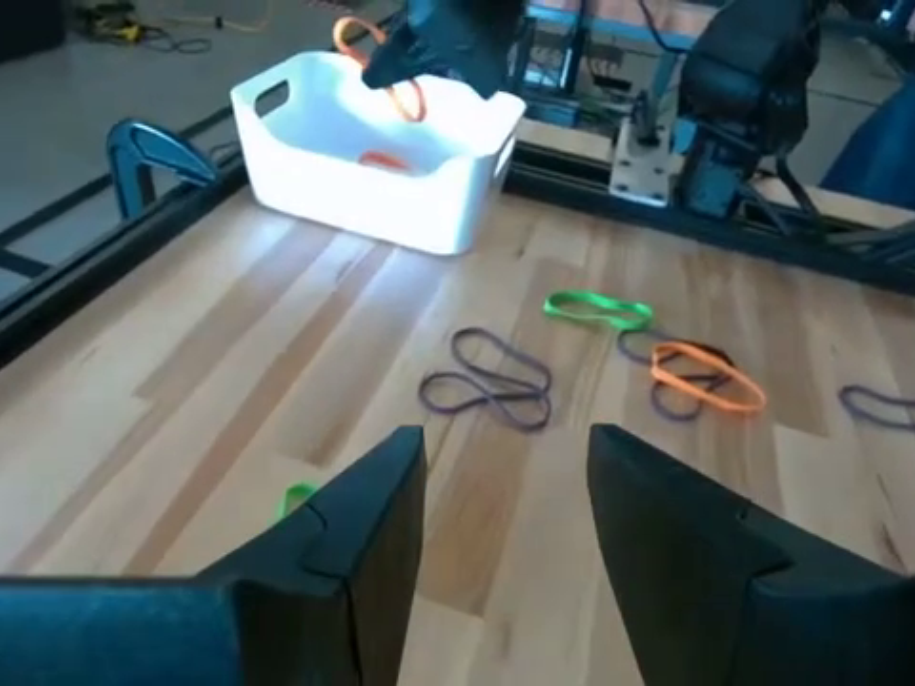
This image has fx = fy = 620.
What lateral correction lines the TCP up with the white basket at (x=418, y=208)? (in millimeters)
About 39mm left, I think.
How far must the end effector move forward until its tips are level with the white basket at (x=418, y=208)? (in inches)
13.3in or so.
